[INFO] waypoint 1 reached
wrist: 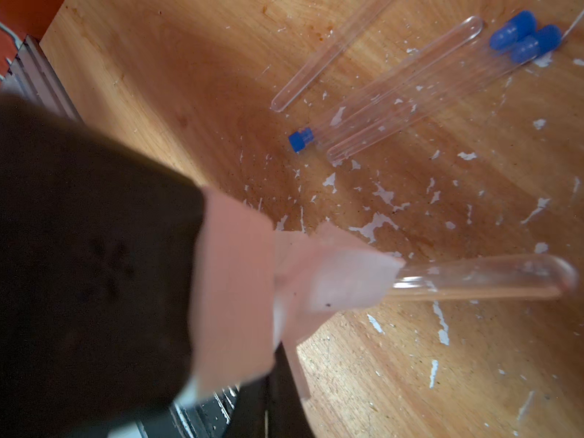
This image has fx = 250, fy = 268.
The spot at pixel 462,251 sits 19.4 cm from the camera.
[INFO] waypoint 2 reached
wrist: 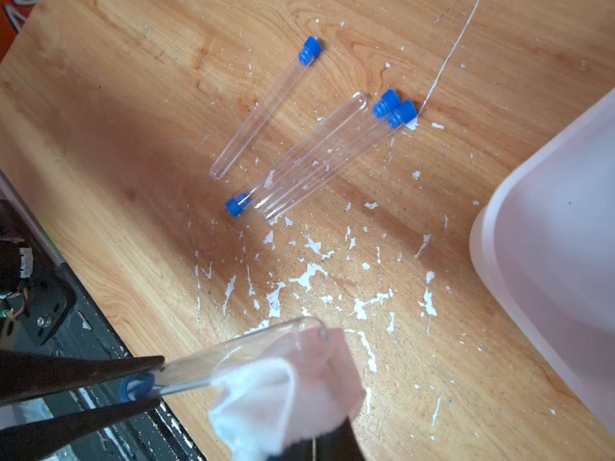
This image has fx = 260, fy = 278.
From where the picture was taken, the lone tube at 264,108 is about 26.4 cm away.
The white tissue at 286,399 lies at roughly 7.6 cm from the camera.
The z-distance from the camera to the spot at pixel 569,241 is 18.0 cm.
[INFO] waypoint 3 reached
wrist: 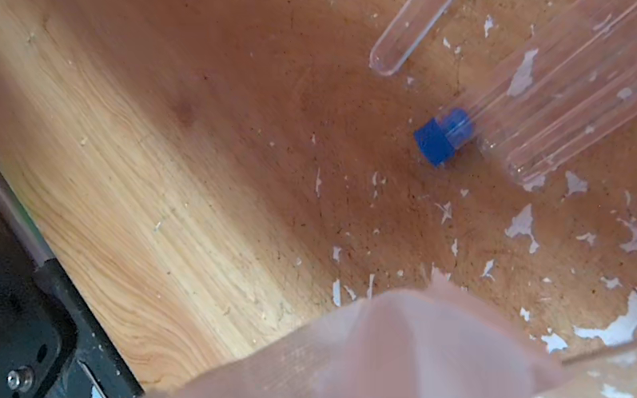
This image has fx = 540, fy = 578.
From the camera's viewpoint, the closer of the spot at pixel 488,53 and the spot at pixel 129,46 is the spot at pixel 488,53.
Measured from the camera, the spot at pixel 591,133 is 18.2 cm away.
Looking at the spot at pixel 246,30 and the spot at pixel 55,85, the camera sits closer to the spot at pixel 246,30.
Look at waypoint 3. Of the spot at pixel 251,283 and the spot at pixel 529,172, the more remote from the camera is the spot at pixel 251,283.
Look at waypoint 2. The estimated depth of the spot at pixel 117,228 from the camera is 31.0 cm.
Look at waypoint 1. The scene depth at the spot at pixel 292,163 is 23.4 cm.
